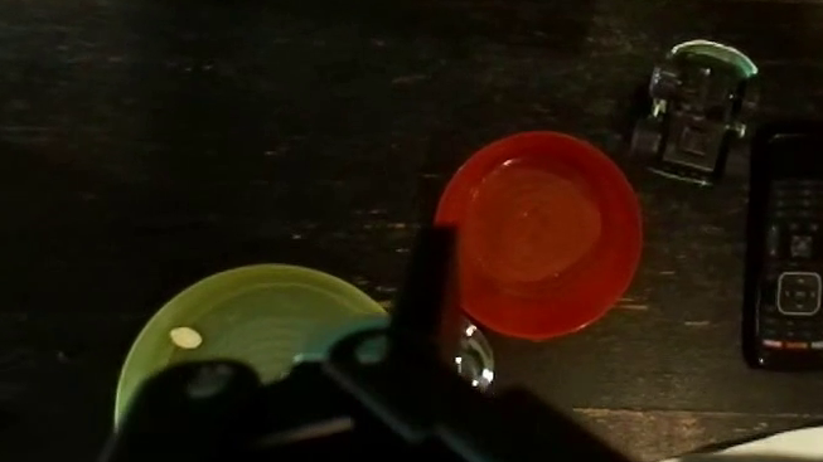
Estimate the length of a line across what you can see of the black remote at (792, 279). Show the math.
True size ≈ 15.3 cm
Edges: (787, 369), (802, 122)
Size in pixels = √((802 − 787)² + (369 − 122)²) = 247 px
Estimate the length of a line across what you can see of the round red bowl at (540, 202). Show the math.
True size ≈ 11.9 cm
Edges: (513, 136), (573, 329)
Size in pixels = √((573 − 513)² + (329 − 136)²) = 202 px
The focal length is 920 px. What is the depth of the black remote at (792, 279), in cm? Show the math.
Distance from the camera = focal length × true size / size in pixels = 920 × 15.3 / 247 = 57.0 cm
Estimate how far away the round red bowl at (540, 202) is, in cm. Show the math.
Distance from the camera = focal length × true size / size in pixels = 920 × 11.9 / 202 = 54.2 cm
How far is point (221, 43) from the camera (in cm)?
56.4
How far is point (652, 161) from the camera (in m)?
0.55
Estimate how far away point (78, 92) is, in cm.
56.2
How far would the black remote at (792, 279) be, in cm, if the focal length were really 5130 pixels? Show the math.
Distance from the camera = focal length × true size / size in pixels = 5130 × 15.3 / 247 = 317.8 cm
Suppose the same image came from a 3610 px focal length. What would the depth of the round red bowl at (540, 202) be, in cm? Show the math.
Distance from the camera = focal length × true size / size in pixels = 3610 × 11.9 / 202 = 212.7 cm
